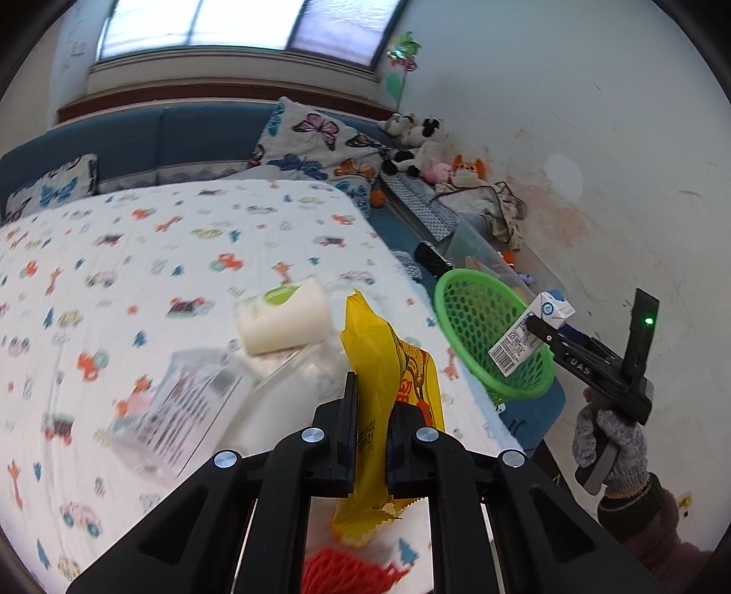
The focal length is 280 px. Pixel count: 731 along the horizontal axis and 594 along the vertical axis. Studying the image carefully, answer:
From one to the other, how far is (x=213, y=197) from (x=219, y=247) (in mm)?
158

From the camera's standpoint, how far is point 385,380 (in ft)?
0.347

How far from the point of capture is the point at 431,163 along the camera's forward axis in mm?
1194

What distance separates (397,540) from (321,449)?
207 millimetres

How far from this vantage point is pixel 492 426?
0.309 m

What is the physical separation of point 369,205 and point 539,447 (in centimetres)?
137.5

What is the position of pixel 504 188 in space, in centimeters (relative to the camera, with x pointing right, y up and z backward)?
(57.4, 50.7, -97.7)

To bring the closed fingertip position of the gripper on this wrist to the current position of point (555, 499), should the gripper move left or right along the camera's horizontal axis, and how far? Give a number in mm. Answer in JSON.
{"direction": "right", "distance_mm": 48}

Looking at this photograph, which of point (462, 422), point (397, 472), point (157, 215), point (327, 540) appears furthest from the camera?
point (157, 215)

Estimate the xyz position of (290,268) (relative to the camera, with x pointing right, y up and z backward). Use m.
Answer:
(-0.102, 0.059, -0.376)

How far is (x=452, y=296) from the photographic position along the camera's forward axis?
0.532 m

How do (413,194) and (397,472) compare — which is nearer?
(397,472)

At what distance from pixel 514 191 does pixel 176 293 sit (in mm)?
1207

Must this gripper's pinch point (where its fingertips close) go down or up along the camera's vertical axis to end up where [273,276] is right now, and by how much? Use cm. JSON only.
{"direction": "up", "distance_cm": 8.0}

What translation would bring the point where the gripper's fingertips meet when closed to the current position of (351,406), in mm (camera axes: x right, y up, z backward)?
(-5, 1, 35)

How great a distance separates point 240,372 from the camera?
207 mm

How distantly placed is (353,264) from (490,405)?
287 mm

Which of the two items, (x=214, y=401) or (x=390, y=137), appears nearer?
(x=214, y=401)

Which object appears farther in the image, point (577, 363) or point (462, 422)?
point (462, 422)

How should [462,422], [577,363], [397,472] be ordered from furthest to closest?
1. [462,422]
2. [577,363]
3. [397,472]

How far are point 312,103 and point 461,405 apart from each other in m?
1.595

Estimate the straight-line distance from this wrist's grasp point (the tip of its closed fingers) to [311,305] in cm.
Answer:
14.1

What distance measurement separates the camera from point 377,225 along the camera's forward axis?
1.182 meters

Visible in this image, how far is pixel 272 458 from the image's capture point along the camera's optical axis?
6.8 centimetres

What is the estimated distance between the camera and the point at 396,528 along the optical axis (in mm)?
199

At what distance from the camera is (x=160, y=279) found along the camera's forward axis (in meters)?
0.285

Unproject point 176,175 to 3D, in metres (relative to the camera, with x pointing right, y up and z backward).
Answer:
(-0.814, 0.589, -0.912)
